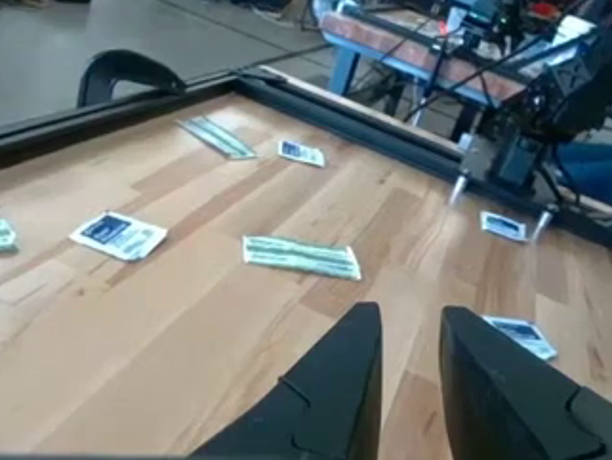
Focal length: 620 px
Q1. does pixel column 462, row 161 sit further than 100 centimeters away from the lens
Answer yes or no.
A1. no

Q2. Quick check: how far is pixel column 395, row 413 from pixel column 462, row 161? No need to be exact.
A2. 47 centimeters

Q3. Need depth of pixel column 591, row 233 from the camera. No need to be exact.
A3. 72 centimeters

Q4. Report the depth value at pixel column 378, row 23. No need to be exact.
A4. 117 centimeters

